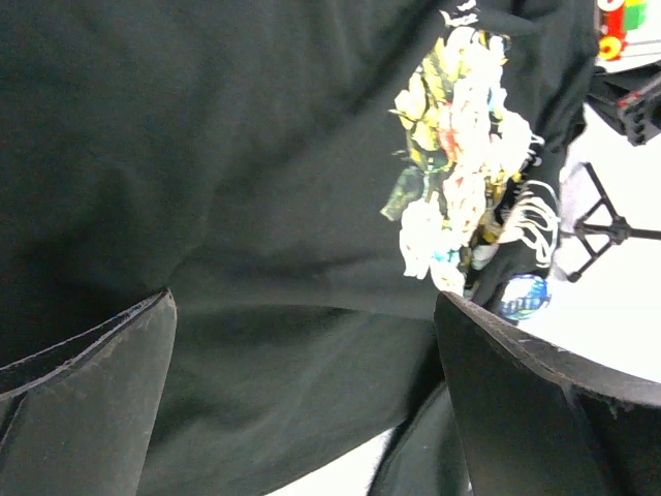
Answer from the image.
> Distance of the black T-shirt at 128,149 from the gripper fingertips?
It measures 7.3 cm.
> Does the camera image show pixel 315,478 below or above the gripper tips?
Pixel 315,478 appears below the gripper tips in the camera image.
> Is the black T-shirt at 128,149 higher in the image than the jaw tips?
Yes.
